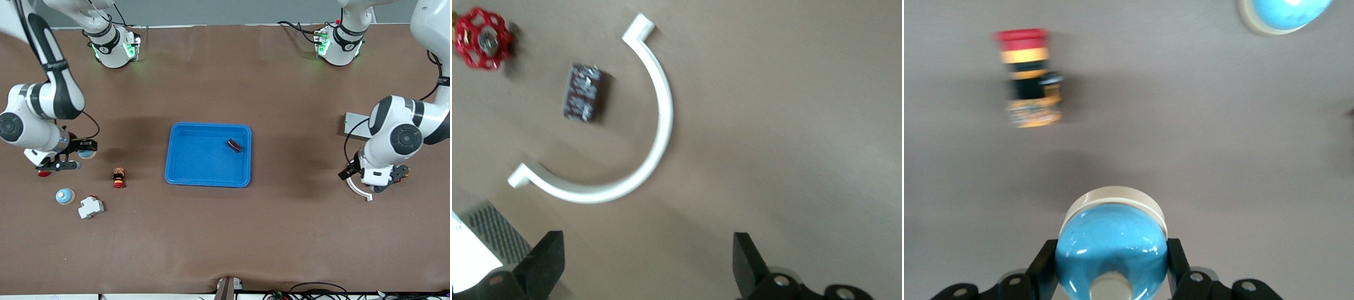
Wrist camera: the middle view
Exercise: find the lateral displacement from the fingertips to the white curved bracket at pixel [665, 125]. 0.4 inches right
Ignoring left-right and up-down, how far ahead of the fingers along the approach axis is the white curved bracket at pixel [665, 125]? 3.3 inches
